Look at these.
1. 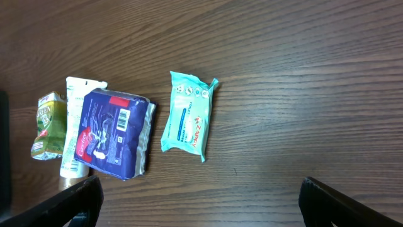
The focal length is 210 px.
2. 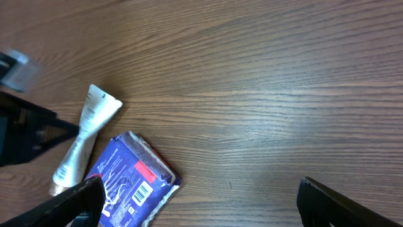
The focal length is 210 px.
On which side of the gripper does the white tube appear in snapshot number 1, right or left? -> Left.
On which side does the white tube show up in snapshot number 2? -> Left.
